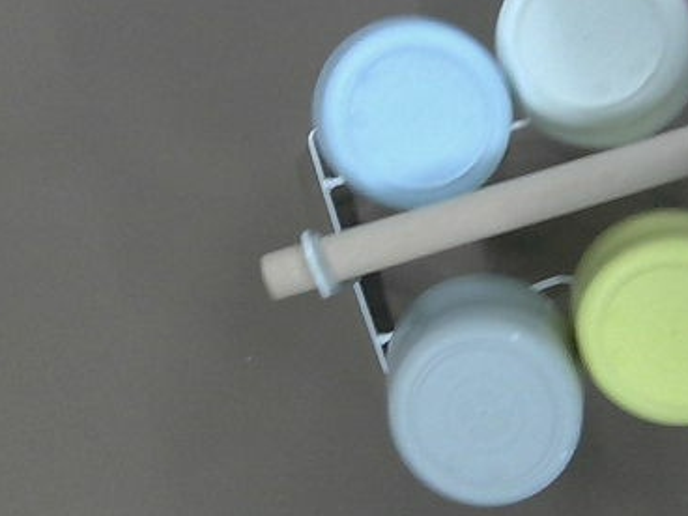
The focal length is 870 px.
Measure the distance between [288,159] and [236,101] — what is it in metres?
0.039

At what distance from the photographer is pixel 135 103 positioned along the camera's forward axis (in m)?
0.439

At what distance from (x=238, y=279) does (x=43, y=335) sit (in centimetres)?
9.9

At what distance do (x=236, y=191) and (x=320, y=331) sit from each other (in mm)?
80

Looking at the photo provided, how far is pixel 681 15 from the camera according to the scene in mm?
256

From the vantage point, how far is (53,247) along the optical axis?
1.444ft

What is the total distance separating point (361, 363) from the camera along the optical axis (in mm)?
425

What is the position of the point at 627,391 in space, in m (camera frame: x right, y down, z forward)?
(0.084, 0.040, 0.254)

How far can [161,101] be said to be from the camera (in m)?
0.438

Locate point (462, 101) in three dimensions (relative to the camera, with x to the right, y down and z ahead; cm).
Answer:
(3.7, -4.9, 26.8)

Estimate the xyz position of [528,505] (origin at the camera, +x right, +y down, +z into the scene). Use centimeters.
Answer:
(8.9, 12.0, 41.8)

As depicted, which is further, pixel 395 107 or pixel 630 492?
pixel 630 492

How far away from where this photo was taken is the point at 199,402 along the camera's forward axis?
1.416 ft

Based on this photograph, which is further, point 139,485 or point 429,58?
point 139,485

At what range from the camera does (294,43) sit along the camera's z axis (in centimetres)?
43.4

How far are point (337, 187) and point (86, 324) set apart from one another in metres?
0.139

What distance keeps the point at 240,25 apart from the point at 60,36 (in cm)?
8.9

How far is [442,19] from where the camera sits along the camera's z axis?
429mm

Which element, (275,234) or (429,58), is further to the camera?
(275,234)

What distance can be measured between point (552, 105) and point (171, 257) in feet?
0.755

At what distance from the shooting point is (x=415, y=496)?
0.422 meters
